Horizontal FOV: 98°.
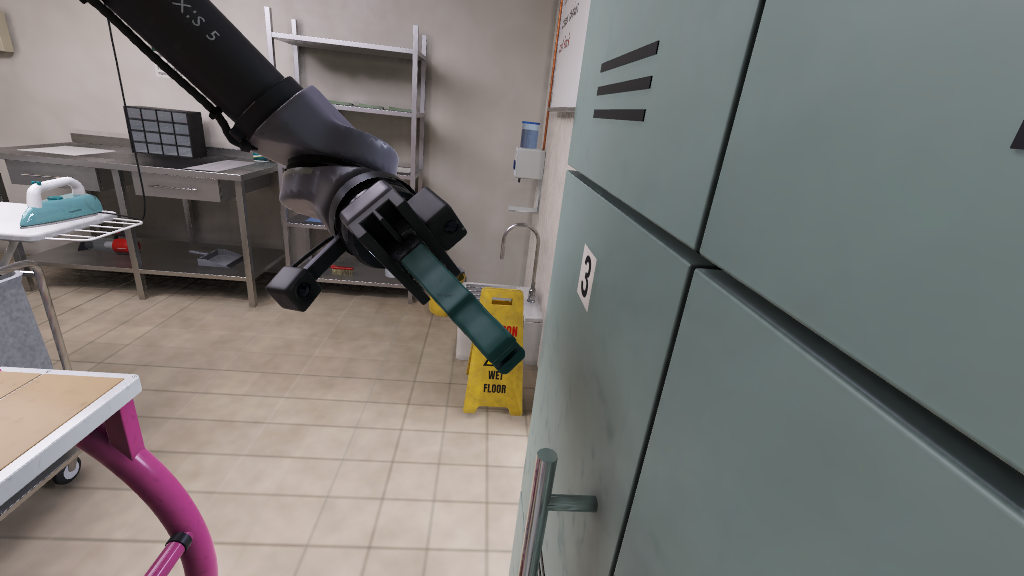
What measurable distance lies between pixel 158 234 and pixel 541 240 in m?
3.022

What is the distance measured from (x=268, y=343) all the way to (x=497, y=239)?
1.819 m

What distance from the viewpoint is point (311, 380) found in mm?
2365

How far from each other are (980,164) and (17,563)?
2.204 meters

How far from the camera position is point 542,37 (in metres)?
3.147

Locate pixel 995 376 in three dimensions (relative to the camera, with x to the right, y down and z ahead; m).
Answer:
(0.076, 0.014, 0.070)

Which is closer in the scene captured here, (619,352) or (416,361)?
(619,352)

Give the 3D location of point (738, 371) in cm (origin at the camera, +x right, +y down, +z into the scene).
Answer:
(6.9, 2.6, 13.7)

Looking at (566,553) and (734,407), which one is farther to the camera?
(566,553)

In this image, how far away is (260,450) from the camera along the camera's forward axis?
6.155 ft

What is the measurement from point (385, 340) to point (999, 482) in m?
2.916

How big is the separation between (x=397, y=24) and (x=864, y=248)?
3.585 meters

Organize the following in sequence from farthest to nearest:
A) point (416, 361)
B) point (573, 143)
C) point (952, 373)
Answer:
point (416, 361)
point (573, 143)
point (952, 373)

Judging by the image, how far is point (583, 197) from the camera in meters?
0.364

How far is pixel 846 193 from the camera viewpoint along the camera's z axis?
0.334 ft

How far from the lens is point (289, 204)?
378 millimetres

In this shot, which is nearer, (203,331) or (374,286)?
(203,331)

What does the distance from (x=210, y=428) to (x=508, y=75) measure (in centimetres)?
280.6

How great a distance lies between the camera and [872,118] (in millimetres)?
96

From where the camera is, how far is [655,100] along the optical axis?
0.731 ft

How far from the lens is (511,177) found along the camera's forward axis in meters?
3.492

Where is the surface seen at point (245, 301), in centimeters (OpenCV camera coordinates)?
(-186.9, 9.5, 314.3)

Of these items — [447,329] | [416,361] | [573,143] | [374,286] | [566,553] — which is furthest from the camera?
[374,286]
